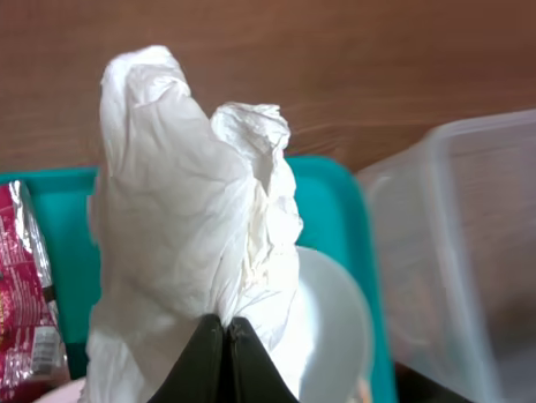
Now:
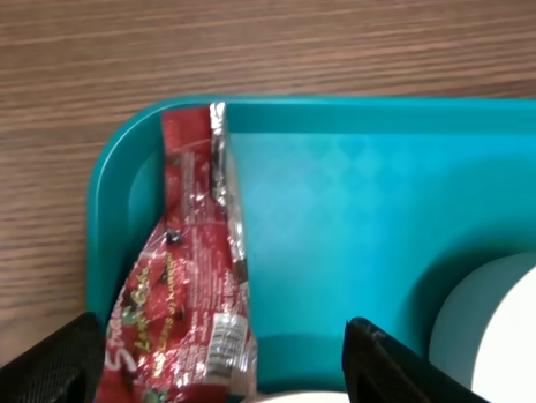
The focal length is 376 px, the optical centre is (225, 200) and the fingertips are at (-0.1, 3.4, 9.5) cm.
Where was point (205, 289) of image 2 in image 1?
[28, 311]
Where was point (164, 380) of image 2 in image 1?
out of view
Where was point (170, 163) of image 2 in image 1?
out of view
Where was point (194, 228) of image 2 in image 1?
[11, 267]
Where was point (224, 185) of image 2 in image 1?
[28, 235]
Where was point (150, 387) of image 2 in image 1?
out of view
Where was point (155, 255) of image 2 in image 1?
out of view
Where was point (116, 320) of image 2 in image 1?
out of view
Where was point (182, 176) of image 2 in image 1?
out of view
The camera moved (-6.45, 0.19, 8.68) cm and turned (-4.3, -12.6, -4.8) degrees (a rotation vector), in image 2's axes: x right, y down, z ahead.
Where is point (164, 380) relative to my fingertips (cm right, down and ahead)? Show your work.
Match in image 1: out of view, so can't triangulate
Depth ≈ 16.3 cm
Right of the camera = (x - centre x) · depth / focal length = (164 - 225) · 16.3 / 376 = -2.6 cm
Down from the camera = (y - centre y) · depth / focal length = (380 - 200) · 16.3 / 376 = 7.8 cm
Offset = (right, down, depth) - fingertips = (-2.6, 7.8, 16.3) - (-0.1, 3.4, 9.5) = (-2.5, 4.4, 6.8) cm
Between the fingers? no
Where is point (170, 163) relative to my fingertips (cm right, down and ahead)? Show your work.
Match in image 1: out of view, so can't triangulate
Depth ≈ 14.2 cm
Right of the camera = (x - centre x) · depth / focal length = (170 - 225) · 14.2 / 376 = -2.1 cm
Down from the camera = (y - centre y) · depth / focal length = (163 - 200) · 14.2 / 376 = -1.4 cm
Offset = (right, down, depth) - fingertips = (-2.1, -1.4, 14.2) - (-0.1, 3.4, 9.5) = (-2.0, -4.8, 4.7) cm
Between the fingers? no
